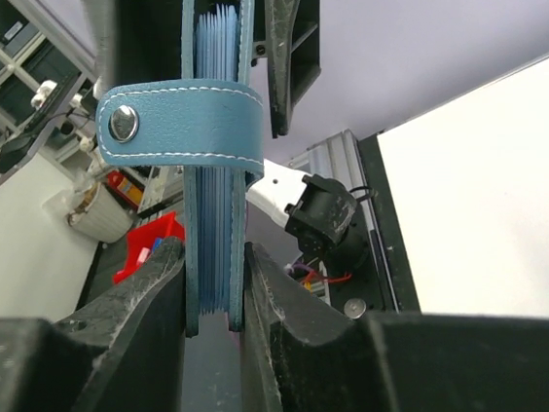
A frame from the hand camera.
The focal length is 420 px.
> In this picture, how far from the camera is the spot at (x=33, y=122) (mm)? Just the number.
708
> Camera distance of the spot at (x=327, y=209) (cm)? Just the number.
52.7
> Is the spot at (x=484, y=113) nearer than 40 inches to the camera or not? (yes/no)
yes
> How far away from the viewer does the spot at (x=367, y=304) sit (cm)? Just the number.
56.3
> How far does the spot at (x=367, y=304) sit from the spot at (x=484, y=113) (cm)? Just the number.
34.3
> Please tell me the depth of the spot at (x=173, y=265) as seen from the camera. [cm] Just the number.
11.1
